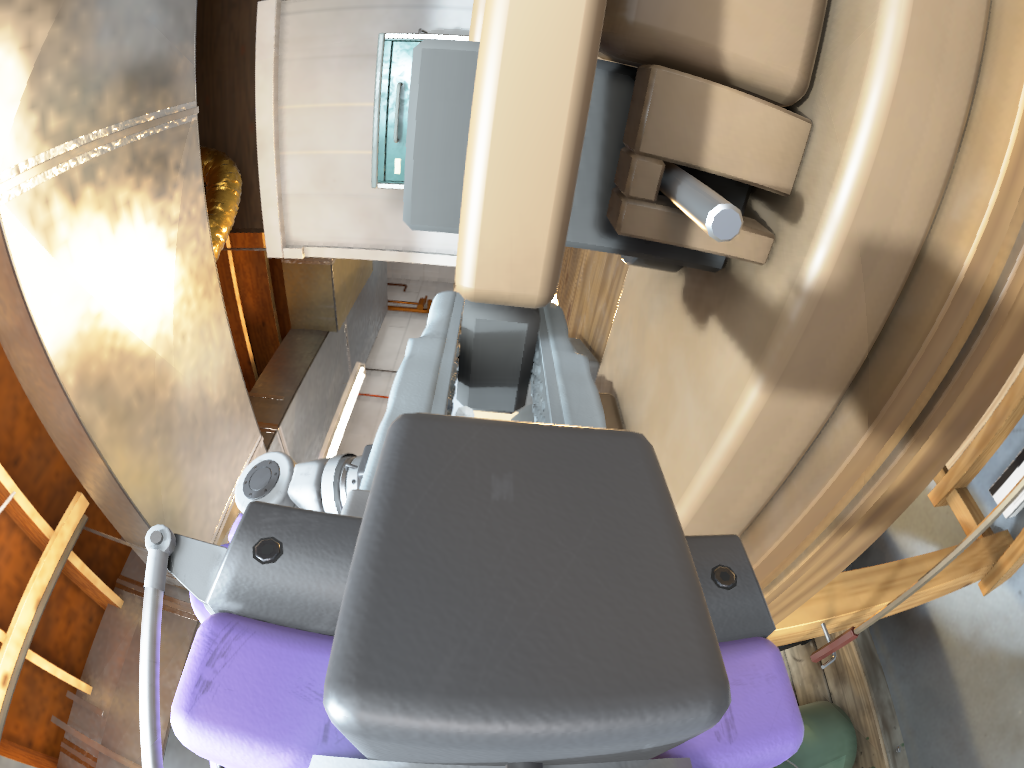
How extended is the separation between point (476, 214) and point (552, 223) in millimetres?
19

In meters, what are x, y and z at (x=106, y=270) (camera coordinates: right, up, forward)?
(-0.984, 0.276, 0.767)

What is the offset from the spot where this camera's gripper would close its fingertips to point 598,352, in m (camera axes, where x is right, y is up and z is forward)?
(0.122, 0.018, 0.439)

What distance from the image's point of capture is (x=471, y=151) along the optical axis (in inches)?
4.00

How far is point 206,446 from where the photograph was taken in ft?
4.42

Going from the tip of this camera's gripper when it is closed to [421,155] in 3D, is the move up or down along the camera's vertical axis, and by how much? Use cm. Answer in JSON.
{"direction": "up", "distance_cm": 6.2}

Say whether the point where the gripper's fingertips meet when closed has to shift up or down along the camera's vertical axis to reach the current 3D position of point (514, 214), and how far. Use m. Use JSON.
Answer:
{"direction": "up", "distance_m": 0.018}

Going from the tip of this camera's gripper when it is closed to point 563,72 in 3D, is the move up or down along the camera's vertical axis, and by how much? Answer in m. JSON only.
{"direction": "up", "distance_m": 0.048}

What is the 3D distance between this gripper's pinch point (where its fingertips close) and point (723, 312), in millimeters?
105

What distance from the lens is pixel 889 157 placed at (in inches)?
3.87

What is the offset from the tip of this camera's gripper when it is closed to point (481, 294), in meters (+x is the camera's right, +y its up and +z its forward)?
(-0.003, -0.001, -0.045)

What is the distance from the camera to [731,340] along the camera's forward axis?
0.18 meters

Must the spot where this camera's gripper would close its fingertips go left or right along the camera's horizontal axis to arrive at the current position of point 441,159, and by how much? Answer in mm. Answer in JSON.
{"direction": "left", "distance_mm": 21}

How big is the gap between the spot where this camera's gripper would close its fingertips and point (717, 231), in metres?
0.09

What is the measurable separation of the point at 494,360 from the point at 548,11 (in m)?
0.10

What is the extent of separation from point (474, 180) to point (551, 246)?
26 mm

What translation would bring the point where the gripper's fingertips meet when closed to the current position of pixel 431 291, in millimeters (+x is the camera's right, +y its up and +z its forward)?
(-992, 1121, 5325)

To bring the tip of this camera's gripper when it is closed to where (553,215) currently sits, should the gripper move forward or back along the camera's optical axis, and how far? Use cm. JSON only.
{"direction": "back", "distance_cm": 5.8}

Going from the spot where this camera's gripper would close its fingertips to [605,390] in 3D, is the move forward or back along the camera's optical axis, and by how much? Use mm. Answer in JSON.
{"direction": "forward", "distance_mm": 203}

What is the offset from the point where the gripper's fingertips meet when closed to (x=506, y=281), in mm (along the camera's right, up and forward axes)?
(4, 2, -48)
